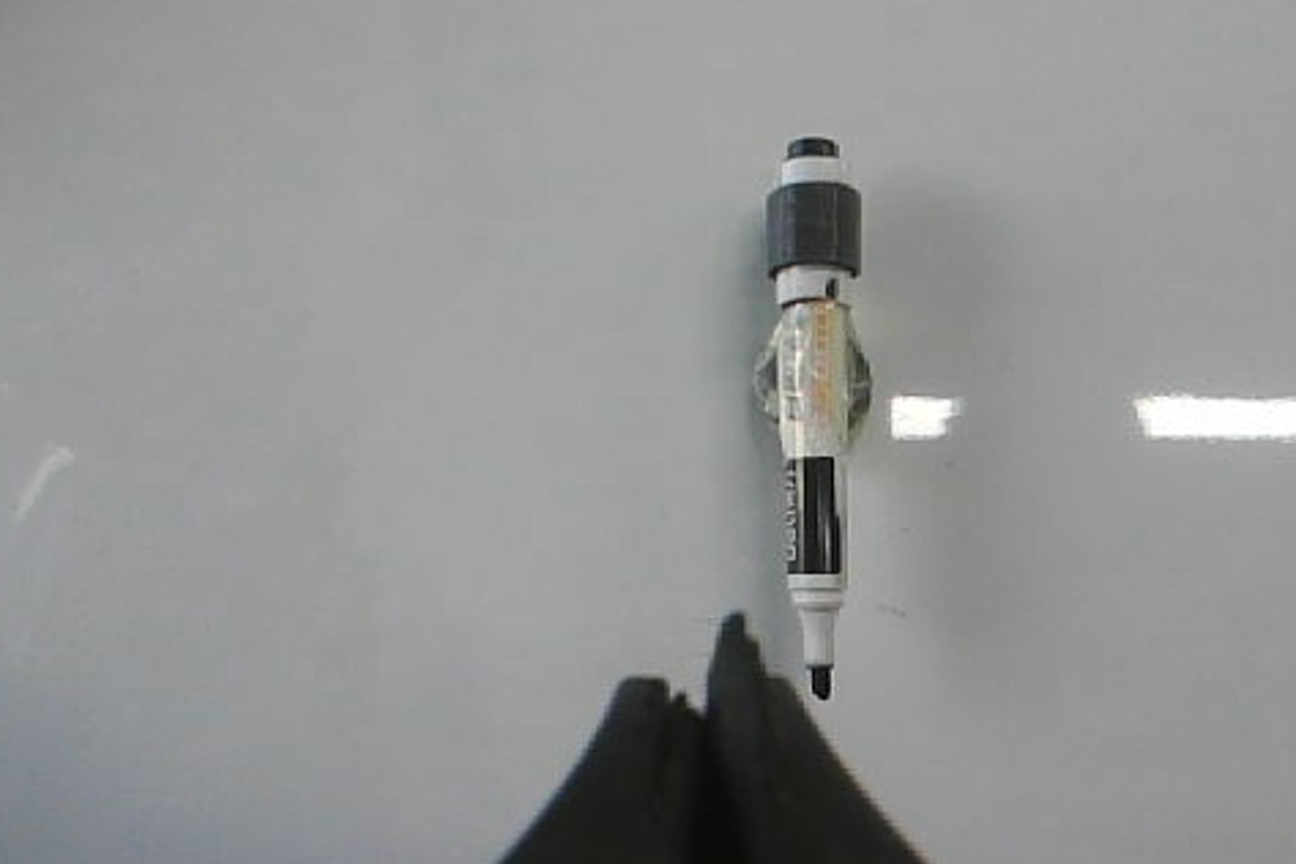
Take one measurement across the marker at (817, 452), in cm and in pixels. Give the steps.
Actual span ~ 13.4 cm
Edge pixels: (799, 141), (831, 681)
Apparent span = sqrt((831 - 799)**2 + (681 - 141)**2) = 541 px
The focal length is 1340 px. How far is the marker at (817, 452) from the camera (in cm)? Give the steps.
Depth = focal length * actual span / apparent span = 1340 * 13.4 / 541 = 33.2 cm
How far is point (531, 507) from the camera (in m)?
0.357
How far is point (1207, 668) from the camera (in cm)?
34.7
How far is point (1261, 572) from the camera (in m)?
0.347
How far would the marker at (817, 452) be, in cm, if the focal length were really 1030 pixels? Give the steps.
Depth = focal length * actual span / apparent span = 1030 * 13.4 / 541 = 25.5 cm
